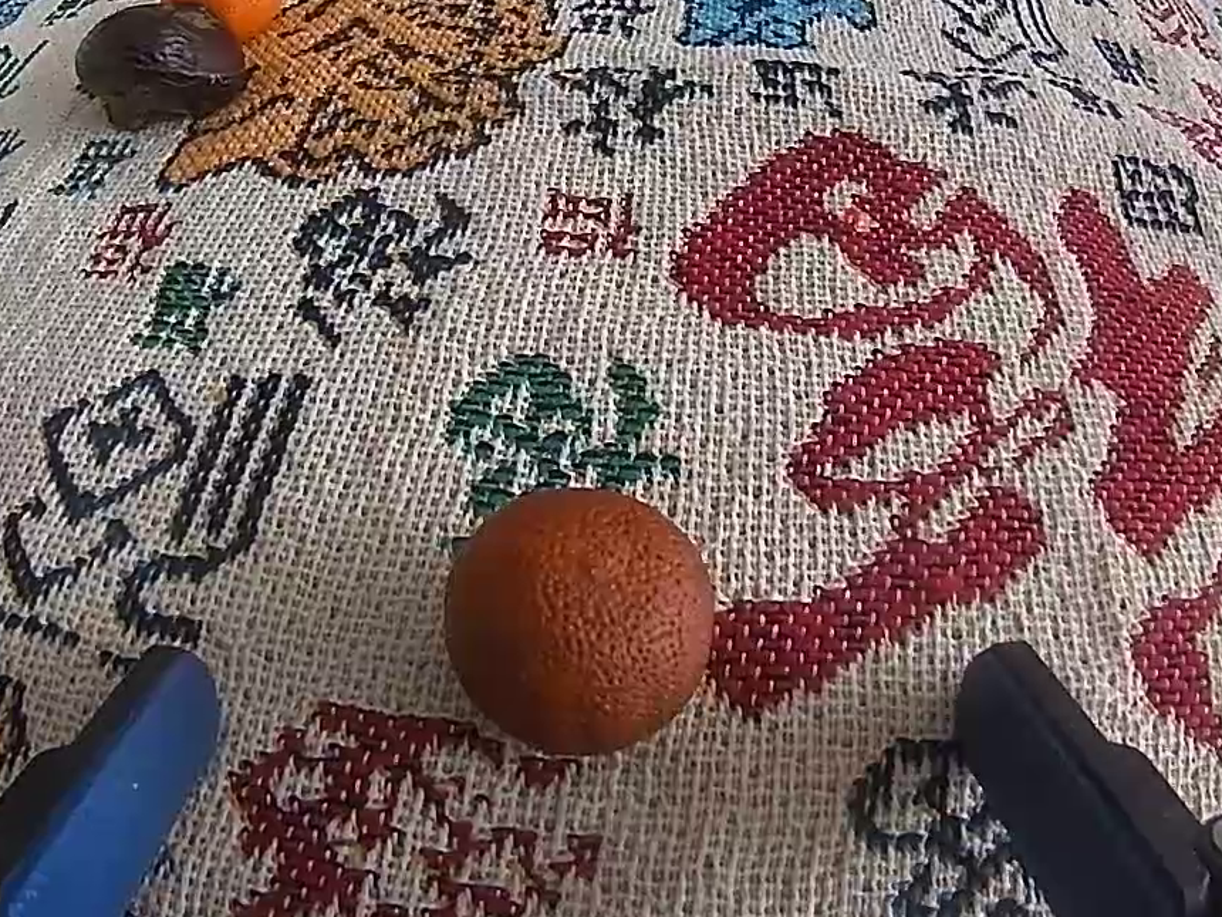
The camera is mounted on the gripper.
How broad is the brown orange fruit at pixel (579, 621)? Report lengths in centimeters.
approx. 3.0cm
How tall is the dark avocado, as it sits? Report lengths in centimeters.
approx. 2.8cm
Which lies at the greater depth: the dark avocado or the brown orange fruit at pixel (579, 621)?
the dark avocado
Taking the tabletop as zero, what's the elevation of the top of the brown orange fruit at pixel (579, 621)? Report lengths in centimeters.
approx. 2.5cm
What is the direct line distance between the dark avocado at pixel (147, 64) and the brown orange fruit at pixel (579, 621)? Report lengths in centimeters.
approx. 15.2cm
